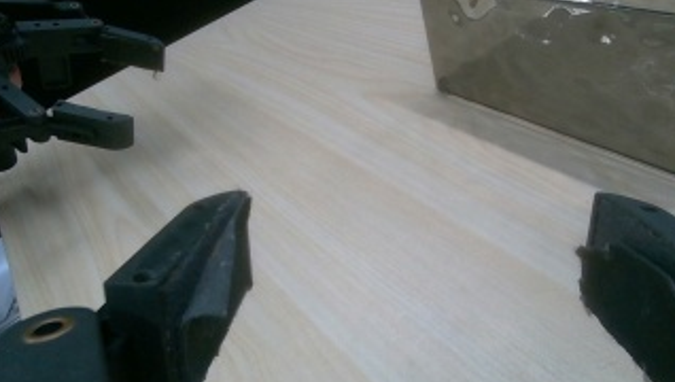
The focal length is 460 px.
Question: How far is pixel [637, 296] from where the picture was taken (inches)? Round it. Just the number.
Answer: 3

Question: distance pixel [128, 153] and pixel [85, 230]
(Unit: inches) Round it. Just the number.
Answer: 3

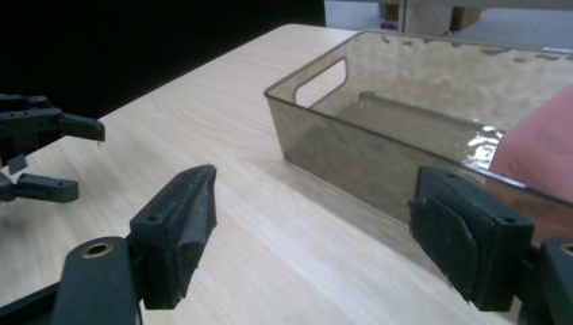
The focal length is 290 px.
Question: How far is pixel [177, 218] from where the picture was taken (inches)? Round it. Just the number.
Answer: 3

Question: distance pixel [177, 218] and pixel [408, 286]
(Unit: inches) Round it. Just the number.
Answer: 7

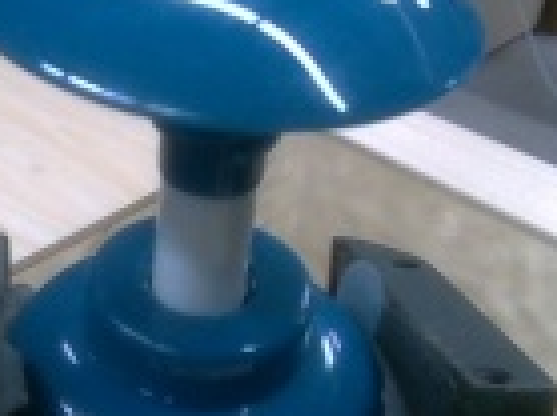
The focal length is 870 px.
Question: How far is pixel [514, 38] from where the picture was taken (inches)? Round it. Just the number.
Answer: 88

Question: distance pixel [514, 38] and pixel [10, 206]
(Unit: inches) Round it. Just the number.
Answer: 77

